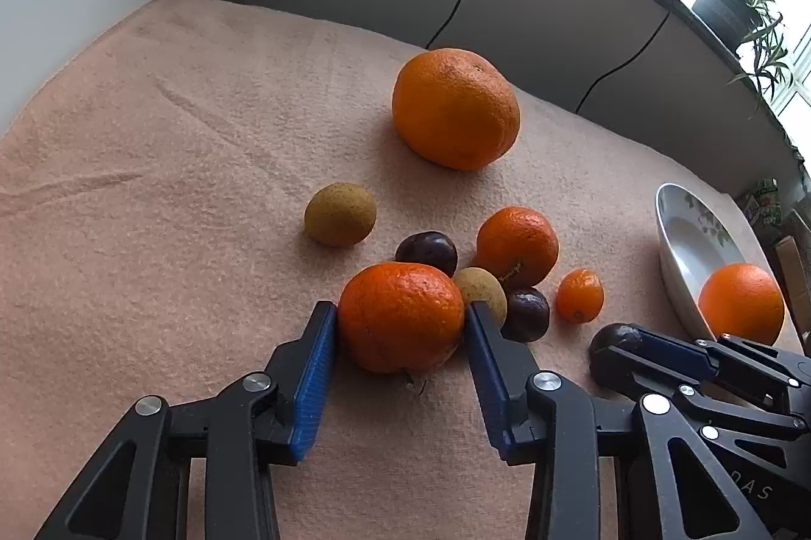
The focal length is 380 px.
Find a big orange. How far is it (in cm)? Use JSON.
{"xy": [455, 108], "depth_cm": 17.1}
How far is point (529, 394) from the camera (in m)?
0.073
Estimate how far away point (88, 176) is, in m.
0.115
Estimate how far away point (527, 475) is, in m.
0.107
